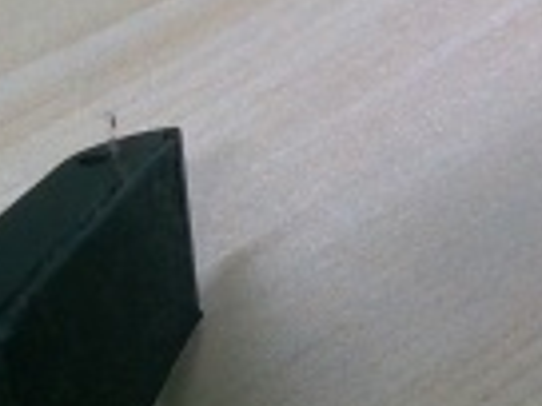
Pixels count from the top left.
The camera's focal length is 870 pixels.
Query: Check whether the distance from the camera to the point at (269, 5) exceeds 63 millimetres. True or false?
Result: True.
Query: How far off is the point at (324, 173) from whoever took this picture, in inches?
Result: Approximately 4.4 inches.
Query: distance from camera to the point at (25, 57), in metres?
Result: Estimated at 0.128 metres.
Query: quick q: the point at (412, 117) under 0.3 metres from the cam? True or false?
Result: True.
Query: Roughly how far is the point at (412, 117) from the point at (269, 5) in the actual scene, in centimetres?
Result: My estimate is 2.8 centimetres.
